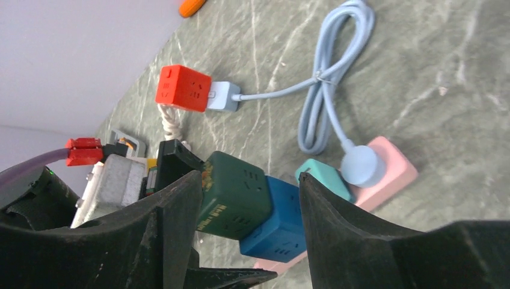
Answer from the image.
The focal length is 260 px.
If you cropped inward from the right edge of this photo, which would be cut off first, the pink power strip at 372,195 or the dark green cube at 236,209?
Answer:
the pink power strip
Measuring in pixels up from the bottom edge of the photo, is the round light-blue plug at 364,165 at a lesser height than the dark green cube at 236,209?
Answer:
no
To keep a tool well away from the dark green cube at 236,209, on which side of the pink power strip at 372,195 should it wait, left or right in the image?
Answer:
right
